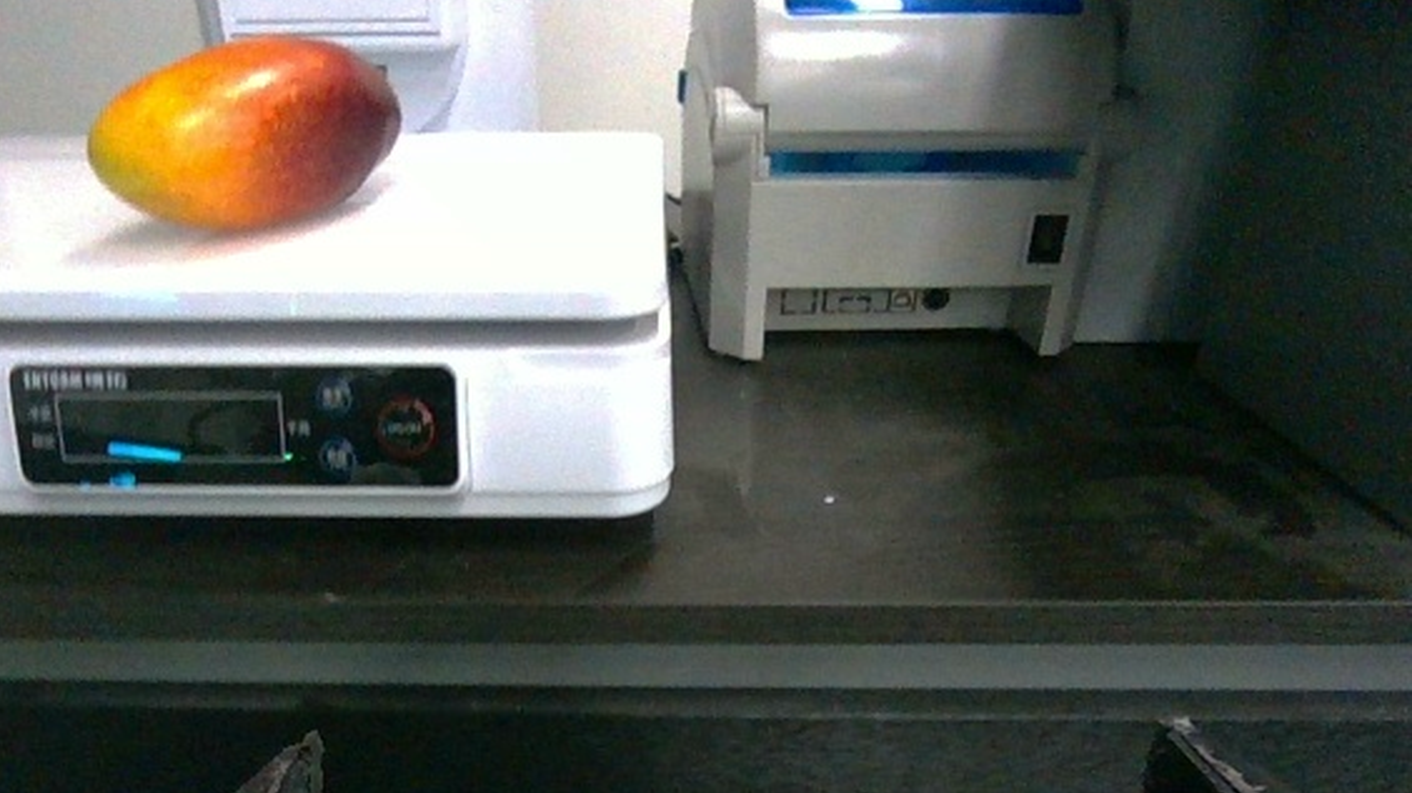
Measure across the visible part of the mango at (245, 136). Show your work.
Physical size ≈ 5.9 cm
Endpoints: (215, 45), (274, 223)
Size in pixels = sqrt((274 - 215)^2 + (223 - 45)^2) = 188 px
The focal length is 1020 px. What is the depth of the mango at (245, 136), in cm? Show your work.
Depth = focal length * physical size / size in pixels = 1020 * 5.9 / 188 = 32.0 cm
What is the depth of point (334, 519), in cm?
35.0
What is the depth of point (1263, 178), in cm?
41.6
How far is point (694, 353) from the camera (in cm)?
49.9
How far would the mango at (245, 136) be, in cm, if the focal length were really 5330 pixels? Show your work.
Depth = focal length * physical size / size in pixels = 5330 * 5.9 / 188 = 167.3 cm
